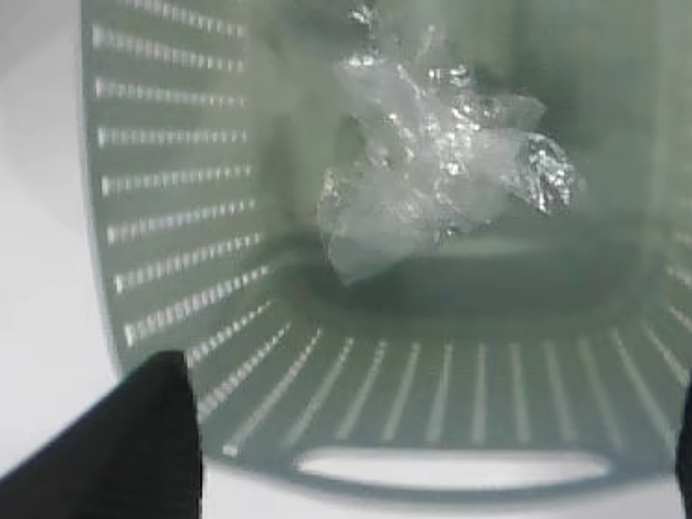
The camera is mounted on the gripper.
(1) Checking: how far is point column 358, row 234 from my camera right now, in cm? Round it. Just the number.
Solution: 28
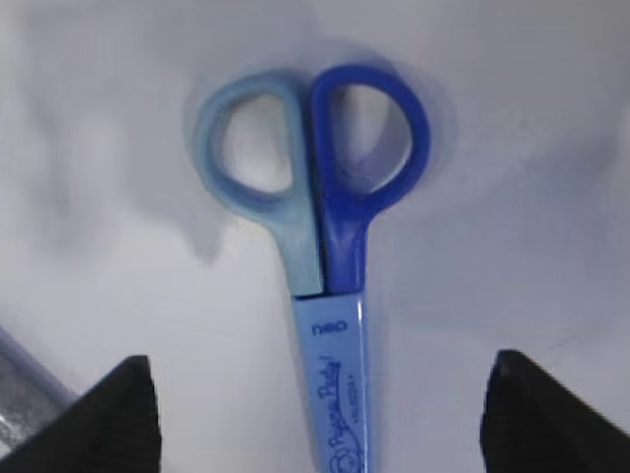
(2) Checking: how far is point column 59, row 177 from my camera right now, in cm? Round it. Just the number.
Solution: 15
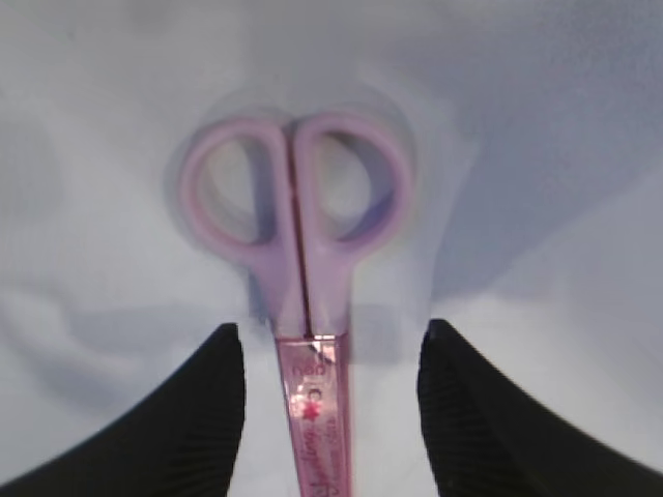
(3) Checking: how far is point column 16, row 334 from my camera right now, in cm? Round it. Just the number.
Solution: 14
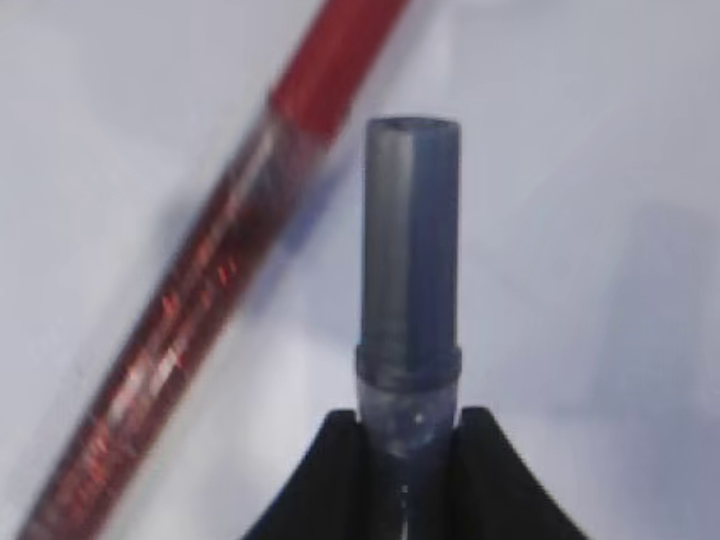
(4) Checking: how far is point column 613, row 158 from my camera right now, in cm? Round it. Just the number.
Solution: 16
